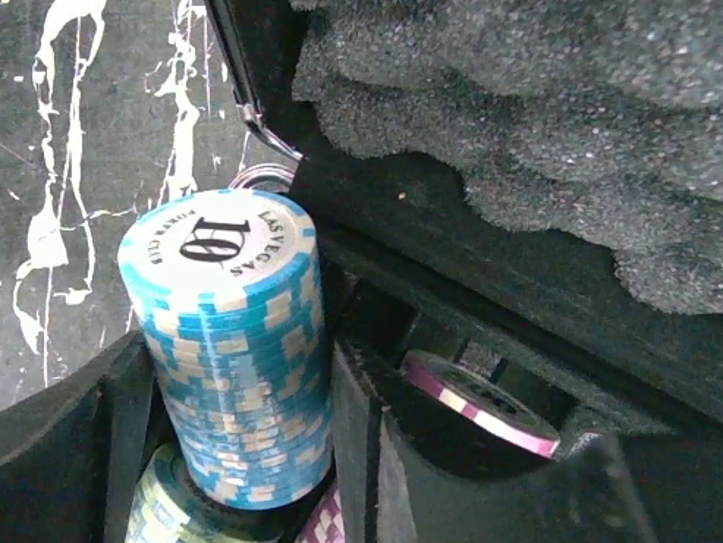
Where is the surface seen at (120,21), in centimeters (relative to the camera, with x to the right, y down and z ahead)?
(-7.2, -7.5, 18.2)

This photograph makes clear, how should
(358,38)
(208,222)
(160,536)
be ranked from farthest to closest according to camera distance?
(160,536) > (208,222) > (358,38)

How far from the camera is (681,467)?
0.04 meters

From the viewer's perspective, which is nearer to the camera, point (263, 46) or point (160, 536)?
point (263, 46)

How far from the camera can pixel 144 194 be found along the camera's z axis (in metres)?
0.19

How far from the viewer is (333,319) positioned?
0.524 feet

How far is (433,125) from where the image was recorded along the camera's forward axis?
12.1cm

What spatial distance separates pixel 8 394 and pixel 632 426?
0.596 ft

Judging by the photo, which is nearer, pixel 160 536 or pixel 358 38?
pixel 358 38

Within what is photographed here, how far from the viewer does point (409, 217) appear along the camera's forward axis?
14.2 centimetres

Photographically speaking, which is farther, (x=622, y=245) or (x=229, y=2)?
(x=622, y=245)

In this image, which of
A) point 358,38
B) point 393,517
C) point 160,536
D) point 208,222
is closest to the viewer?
point 393,517

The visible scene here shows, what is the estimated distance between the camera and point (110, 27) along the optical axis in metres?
0.18

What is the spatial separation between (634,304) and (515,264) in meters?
0.03

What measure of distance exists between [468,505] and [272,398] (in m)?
0.08

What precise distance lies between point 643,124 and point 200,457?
0.11m

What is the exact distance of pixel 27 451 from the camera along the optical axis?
0.07 metres

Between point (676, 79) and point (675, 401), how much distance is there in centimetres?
9.3

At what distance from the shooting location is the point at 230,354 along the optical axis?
118 millimetres

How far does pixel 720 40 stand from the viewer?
0.228ft

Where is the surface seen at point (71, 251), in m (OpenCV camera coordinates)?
(-0.092, -0.006, 0.190)

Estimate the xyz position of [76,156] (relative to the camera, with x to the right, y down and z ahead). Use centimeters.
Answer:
(-8.8, -3.6, 18.6)

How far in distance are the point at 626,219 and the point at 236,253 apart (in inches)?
2.78
